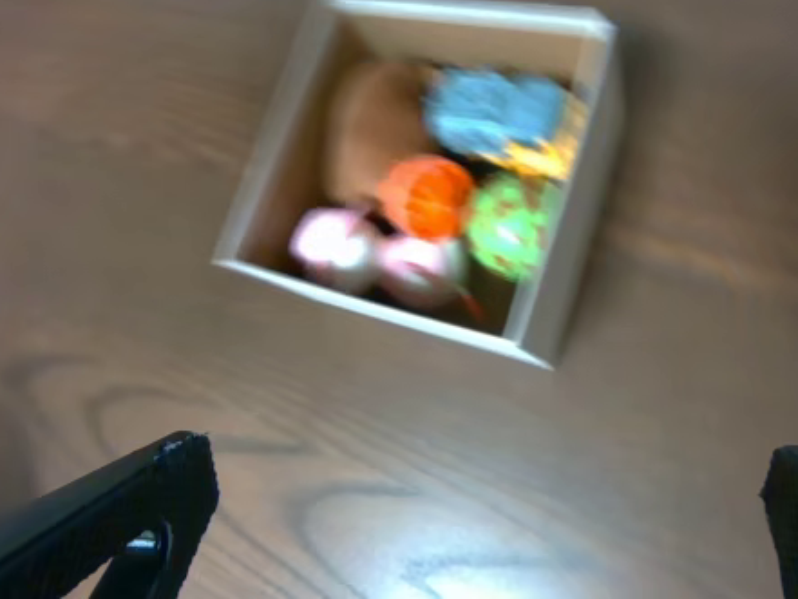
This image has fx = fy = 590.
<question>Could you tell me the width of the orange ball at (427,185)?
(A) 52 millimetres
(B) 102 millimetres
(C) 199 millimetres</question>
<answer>(A)</answer>
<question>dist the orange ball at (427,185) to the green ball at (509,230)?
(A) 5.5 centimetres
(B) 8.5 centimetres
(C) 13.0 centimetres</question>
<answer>(A)</answer>
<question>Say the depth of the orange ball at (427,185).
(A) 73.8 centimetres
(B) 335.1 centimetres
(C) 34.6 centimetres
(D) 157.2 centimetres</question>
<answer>(C)</answer>
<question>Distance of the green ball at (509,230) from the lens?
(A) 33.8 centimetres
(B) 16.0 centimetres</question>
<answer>(A)</answer>
